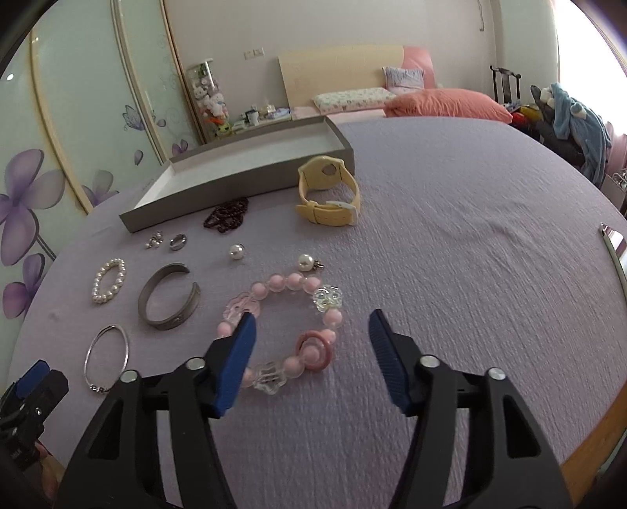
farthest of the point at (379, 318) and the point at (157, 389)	point at (379, 318)
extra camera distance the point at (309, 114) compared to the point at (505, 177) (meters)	1.426
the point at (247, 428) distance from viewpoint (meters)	0.102
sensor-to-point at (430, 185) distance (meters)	0.231
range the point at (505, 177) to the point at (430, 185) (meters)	0.126
